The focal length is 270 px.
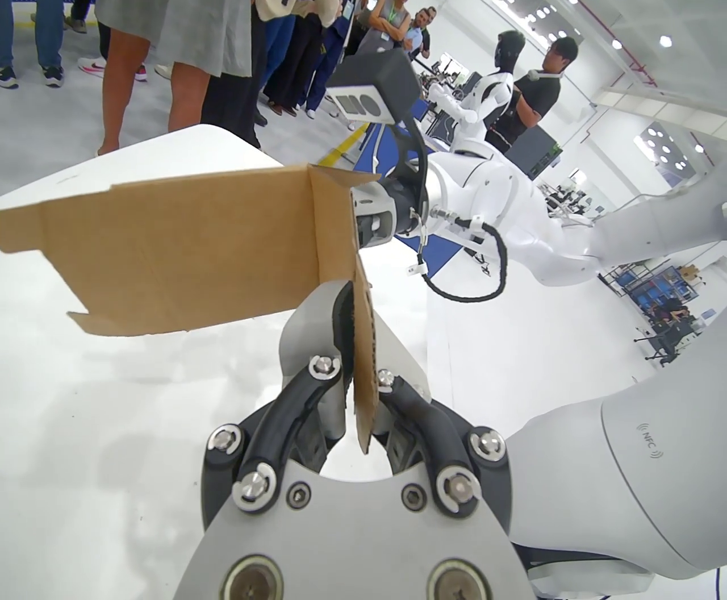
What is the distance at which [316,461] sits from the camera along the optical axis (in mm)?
90

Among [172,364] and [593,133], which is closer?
[172,364]

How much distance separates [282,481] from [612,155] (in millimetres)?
7095

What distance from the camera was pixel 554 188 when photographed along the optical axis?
16.316 ft

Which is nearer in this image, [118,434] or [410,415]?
[410,415]

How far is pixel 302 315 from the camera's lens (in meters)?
0.108

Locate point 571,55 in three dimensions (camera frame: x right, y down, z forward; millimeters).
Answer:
(1451, -1678, 1624)

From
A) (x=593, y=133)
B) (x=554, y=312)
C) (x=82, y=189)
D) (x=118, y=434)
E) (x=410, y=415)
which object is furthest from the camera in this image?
(x=593, y=133)

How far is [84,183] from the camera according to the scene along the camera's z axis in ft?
1.093

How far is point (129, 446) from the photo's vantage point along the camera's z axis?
0.702ft

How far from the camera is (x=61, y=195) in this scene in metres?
0.307

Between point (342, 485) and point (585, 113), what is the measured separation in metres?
7.130

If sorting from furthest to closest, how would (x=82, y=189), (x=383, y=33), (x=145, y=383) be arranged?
1. (x=383, y=33)
2. (x=82, y=189)
3. (x=145, y=383)

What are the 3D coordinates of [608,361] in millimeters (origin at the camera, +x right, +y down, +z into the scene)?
(3329, 706, 3377)

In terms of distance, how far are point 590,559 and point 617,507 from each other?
102mm

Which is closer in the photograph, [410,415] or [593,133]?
[410,415]

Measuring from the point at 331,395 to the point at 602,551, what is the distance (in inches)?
16.63

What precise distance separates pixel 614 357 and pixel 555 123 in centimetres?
427.9

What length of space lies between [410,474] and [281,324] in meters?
0.319

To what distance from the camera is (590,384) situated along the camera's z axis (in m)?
2.762

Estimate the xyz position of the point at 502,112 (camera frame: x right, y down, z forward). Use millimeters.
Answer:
(1130, -1471, 1971)

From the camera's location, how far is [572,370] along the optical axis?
2745mm

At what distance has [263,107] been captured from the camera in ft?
8.505
